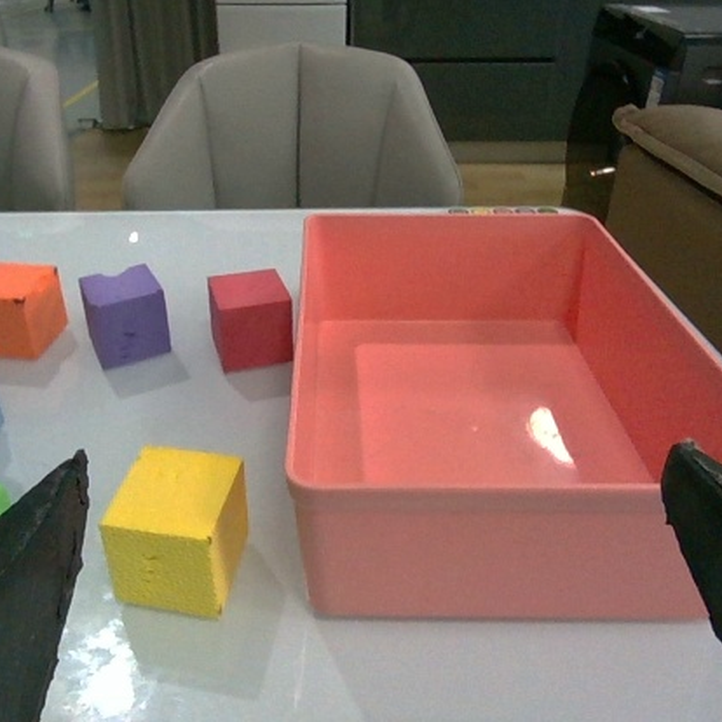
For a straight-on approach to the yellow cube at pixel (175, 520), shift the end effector 6.7 centimetres left and 19.8 centimetres down.
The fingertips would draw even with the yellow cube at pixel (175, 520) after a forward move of 17.5 centimetres.
